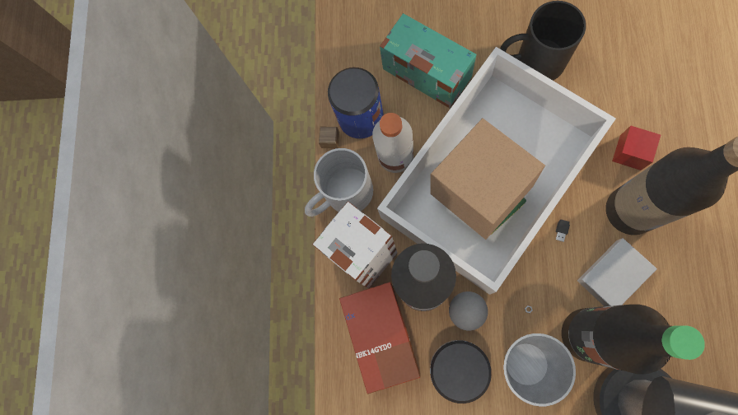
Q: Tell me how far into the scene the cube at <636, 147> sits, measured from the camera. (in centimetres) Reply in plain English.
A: The z-distance from the camera to the cube at <636, 147> is 79.4 centimetres.
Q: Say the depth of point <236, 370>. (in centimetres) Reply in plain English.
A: In camera coordinates, point <236, 370> has a depth of 126.7 centimetres.
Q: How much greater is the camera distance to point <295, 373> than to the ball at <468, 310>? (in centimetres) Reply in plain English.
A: The depth of point <295, 373> minus the depth of the ball at <468, 310> comes out to 76.7 centimetres.
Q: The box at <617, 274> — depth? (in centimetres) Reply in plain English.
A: The box at <617, 274> appears at a camera distance of 77.7 centimetres.
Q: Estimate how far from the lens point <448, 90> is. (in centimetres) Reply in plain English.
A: The range from the camera to point <448, 90> is 82.0 centimetres.
